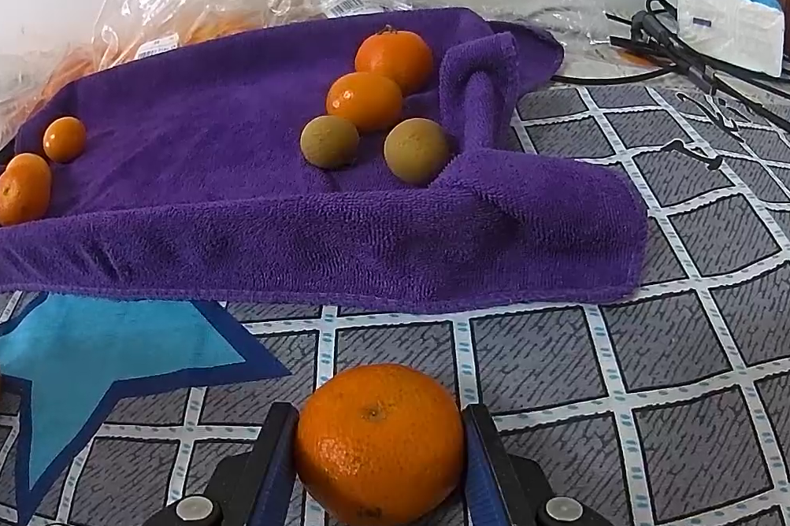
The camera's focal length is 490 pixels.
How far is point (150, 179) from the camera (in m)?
0.237
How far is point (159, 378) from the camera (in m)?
0.154
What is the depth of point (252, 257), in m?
0.155
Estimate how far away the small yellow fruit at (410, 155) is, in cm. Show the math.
Actual size ≈ 2.6 cm
Edges: (393, 173), (440, 126)
Apparent size = √((440 - 393)² + (173 - 126)²) = 66 px
Distance = focal length · actual size / apparent size = 490 · 2.6 / 66 = 19.3 cm
